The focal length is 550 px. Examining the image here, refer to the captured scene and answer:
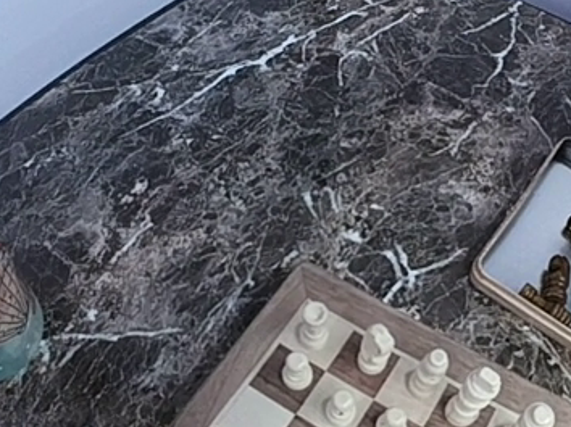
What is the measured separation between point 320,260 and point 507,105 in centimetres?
23.0

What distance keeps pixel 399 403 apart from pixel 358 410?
0.073 ft

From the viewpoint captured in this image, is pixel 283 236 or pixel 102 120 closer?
pixel 283 236

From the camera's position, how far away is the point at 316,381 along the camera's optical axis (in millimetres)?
290

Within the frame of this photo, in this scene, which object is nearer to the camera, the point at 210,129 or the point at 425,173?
the point at 425,173

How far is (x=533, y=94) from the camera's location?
1.521 feet

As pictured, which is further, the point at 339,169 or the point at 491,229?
the point at 339,169

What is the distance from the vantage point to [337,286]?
0.326 metres

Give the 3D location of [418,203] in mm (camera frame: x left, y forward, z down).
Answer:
(-96, 392, -7)

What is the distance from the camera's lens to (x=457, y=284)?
350mm

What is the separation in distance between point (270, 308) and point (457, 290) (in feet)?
0.408

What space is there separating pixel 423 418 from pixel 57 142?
362 mm

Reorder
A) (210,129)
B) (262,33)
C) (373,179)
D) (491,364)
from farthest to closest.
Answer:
(262,33) > (210,129) > (373,179) > (491,364)

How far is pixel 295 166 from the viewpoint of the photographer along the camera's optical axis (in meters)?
0.417

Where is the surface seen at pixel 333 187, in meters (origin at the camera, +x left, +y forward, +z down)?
(-0.035, 0.403, -0.019)

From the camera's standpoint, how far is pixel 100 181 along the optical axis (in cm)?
41.7

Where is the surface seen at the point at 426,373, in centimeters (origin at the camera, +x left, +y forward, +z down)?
(-6.8, 25.7, 7.8)

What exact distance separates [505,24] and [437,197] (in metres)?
0.263

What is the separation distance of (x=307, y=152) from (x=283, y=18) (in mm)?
191

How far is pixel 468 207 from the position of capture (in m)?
0.388

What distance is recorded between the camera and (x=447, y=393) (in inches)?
11.05

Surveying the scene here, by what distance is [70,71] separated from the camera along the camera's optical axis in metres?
0.520

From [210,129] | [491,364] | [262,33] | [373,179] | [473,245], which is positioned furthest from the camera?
[262,33]
